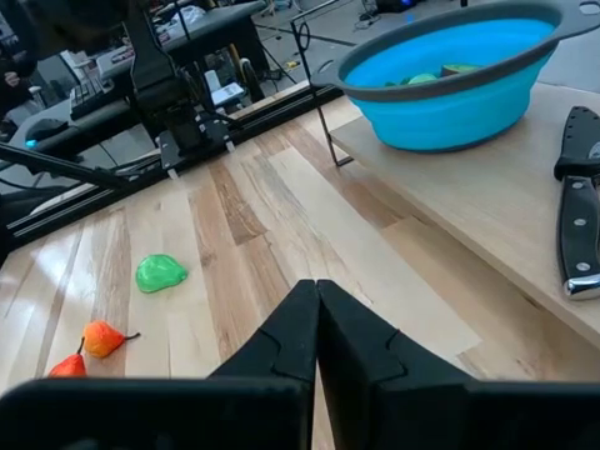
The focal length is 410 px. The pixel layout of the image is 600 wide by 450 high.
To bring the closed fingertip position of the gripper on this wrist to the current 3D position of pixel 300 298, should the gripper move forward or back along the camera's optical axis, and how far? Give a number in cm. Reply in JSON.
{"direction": "back", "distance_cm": 1.8}

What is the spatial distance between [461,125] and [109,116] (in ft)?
3.03

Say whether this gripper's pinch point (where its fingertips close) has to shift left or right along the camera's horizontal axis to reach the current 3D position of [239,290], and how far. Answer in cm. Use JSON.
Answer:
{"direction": "left", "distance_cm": 6.4}

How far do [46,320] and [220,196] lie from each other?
0.858 ft

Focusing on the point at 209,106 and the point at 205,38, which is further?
the point at 205,38

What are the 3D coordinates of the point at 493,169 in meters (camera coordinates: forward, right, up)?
(0.333, 0.154, 0.045)

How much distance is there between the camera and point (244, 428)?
36 millimetres

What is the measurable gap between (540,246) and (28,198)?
0.83 meters

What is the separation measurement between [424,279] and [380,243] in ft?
0.20

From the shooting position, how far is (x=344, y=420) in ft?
0.25

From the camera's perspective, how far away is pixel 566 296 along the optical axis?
0.745 ft

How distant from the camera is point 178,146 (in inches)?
26.95

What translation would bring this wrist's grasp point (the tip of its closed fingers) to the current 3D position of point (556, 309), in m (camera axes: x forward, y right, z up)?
(0.121, 0.137, -0.028)

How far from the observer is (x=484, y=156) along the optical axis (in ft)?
1.15

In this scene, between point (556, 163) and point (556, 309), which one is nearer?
point (556, 309)

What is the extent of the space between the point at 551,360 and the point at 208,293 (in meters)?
0.29

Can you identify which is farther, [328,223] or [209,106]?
[209,106]

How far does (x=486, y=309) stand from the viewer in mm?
291

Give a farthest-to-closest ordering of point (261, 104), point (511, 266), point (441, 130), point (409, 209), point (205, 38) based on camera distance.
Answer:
point (205, 38)
point (261, 104)
point (409, 209)
point (441, 130)
point (511, 266)

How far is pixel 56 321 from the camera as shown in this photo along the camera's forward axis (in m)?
0.45

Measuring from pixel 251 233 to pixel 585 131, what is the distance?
319 mm

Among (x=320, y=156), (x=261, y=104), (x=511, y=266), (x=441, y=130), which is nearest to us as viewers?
(x=511, y=266)

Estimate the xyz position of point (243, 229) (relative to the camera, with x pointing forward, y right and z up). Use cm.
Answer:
(47.6, -6.7, -0.5)

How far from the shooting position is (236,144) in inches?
27.56

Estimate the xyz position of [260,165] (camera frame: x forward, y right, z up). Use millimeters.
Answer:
(600, -59, 88)

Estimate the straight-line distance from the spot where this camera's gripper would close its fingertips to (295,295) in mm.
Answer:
17

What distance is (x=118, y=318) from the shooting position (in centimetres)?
41.7
